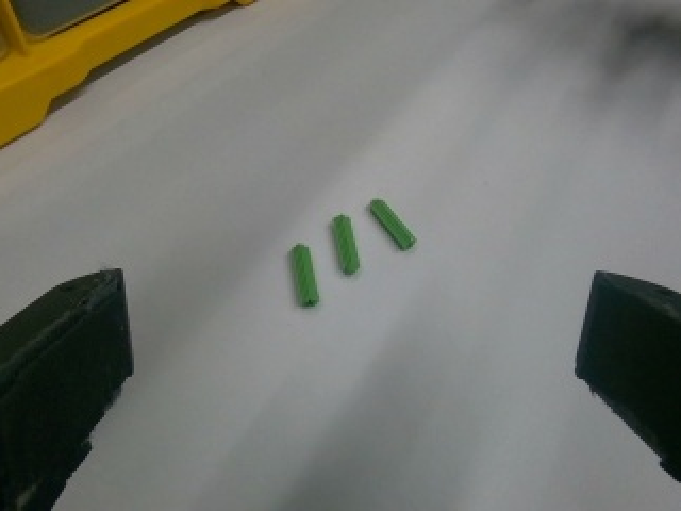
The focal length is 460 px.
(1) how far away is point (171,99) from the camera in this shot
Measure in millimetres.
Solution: 224 mm.
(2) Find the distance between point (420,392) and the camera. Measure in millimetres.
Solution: 160 mm.
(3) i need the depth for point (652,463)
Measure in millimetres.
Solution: 159 mm.
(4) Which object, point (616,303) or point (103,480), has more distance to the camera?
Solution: Point (103,480).
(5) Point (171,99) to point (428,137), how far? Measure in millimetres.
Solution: 130 mm.
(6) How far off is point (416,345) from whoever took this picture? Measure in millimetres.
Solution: 170 mm.
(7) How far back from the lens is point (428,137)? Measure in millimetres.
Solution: 237 mm.
